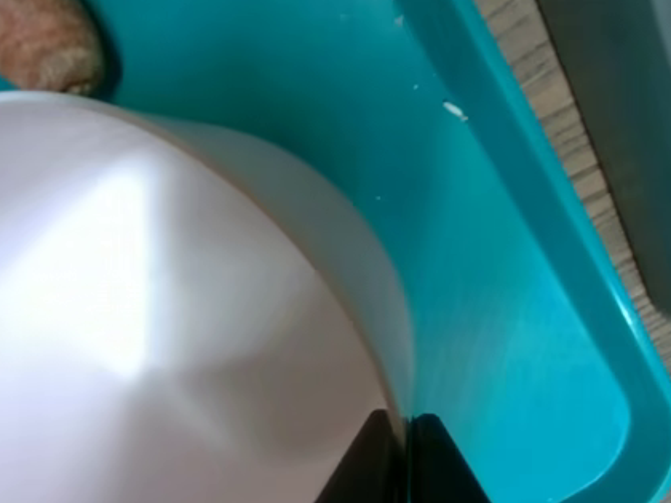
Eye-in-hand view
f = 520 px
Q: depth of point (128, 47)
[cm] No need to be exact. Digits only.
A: 16
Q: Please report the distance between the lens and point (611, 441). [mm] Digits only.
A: 201
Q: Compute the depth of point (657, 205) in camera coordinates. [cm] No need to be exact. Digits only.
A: 14
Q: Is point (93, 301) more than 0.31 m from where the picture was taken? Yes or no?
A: no
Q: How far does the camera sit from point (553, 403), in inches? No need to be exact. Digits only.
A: 8
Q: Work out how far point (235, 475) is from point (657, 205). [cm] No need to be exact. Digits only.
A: 14
